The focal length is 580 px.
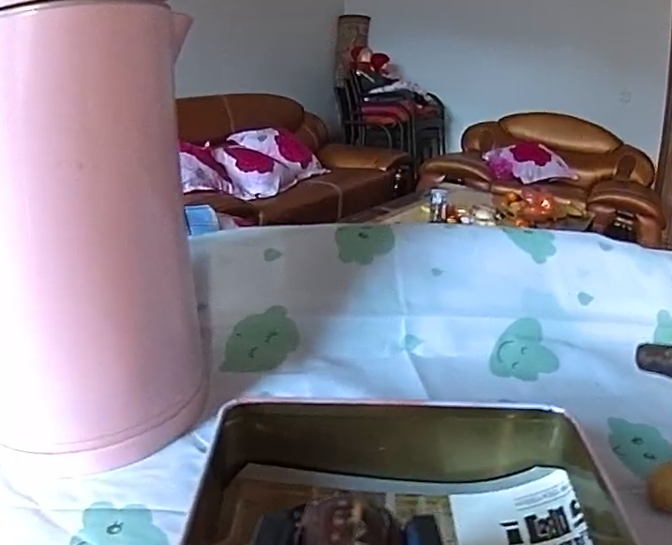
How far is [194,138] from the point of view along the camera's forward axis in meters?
2.817

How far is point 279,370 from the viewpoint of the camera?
34.2cm

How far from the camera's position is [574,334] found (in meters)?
0.392

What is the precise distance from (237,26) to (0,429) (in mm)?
3661

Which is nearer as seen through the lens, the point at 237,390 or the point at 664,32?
the point at 237,390

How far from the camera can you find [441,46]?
4.262m

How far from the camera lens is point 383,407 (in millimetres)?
230

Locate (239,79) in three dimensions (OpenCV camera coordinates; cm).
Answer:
(-61.6, -127.5, 355.0)

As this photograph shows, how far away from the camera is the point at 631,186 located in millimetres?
3295

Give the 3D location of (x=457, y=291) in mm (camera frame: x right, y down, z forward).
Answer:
(86, 12, 402)

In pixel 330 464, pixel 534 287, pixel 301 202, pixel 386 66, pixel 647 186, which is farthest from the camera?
pixel 386 66

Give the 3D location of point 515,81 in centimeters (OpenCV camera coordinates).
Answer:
(133.4, -151.0, 406.9)

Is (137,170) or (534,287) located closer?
(137,170)

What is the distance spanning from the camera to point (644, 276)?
423 mm

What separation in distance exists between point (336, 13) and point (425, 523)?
4885 mm

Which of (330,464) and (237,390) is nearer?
(330,464)

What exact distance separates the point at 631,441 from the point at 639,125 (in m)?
4.196

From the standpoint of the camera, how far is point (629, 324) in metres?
0.405

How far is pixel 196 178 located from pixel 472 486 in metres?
2.273

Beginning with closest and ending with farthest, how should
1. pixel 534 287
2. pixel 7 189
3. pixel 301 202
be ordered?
pixel 7 189
pixel 534 287
pixel 301 202

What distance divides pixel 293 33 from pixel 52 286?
13.702 feet

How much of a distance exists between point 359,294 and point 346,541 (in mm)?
296

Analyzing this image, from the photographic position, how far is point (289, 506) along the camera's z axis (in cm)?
22.5
